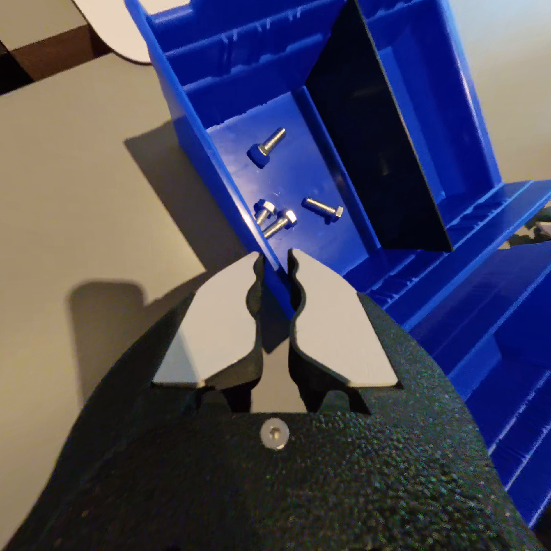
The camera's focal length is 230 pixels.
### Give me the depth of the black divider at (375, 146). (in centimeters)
Its depth is about 19.6 centimeters.

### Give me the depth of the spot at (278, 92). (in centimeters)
About 20.5 centimeters.

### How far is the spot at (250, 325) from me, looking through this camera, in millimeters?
It's about 81 millimeters away.

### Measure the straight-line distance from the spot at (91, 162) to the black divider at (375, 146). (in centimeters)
Approximately 22.3 centimeters.

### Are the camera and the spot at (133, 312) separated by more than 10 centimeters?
Yes.

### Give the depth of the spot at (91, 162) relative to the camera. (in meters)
0.175 meters from the camera.

